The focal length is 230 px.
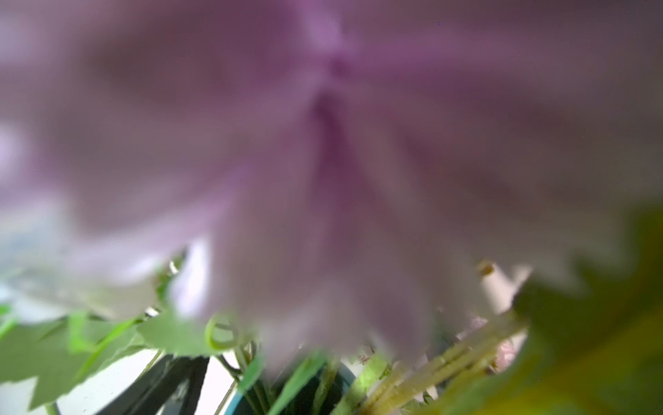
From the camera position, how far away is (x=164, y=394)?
69 millimetres

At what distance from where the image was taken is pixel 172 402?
0.236ft
